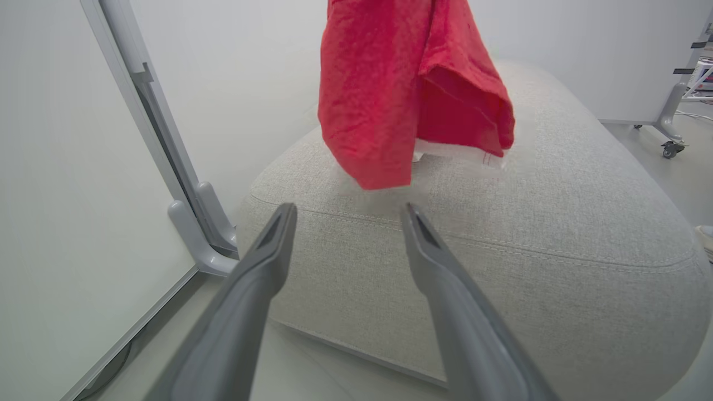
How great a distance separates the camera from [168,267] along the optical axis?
56.0 centimetres

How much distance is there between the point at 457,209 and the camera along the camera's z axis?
0.282 metres

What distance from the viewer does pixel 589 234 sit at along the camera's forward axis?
239 mm

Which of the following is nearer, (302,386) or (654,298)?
(654,298)

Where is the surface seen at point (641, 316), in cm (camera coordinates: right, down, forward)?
(23.8, 10.5, 21.4)

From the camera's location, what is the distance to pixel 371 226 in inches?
11.74

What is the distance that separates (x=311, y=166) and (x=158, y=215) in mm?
368

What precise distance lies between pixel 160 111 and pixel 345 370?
596 millimetres

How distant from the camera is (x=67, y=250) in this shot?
39.4 cm

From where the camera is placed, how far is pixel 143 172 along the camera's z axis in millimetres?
492

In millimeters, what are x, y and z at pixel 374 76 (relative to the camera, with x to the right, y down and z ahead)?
(12, -83, 195)

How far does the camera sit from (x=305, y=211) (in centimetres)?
33.4

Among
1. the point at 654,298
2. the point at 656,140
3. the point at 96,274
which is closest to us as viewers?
the point at 654,298

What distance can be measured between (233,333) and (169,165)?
0.603m

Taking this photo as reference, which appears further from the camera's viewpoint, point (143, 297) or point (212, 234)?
point (212, 234)

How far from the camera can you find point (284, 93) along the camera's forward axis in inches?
33.69

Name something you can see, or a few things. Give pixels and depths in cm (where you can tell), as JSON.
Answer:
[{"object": "caster", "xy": [668, 147]}, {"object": "seat", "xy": [529, 223], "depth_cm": 25.7}, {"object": "hanging clothing", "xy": [390, 83], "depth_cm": 19.3}]

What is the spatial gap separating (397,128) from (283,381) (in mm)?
499
